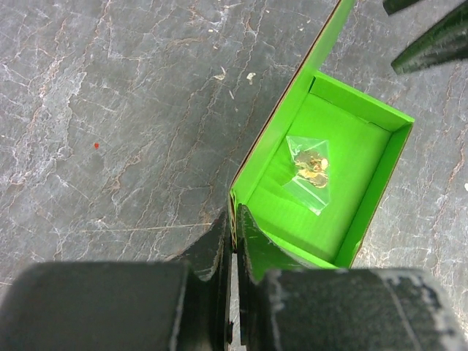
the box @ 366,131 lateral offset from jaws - 10.7 cm right.
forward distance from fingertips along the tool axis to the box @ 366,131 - 9.6 cm.
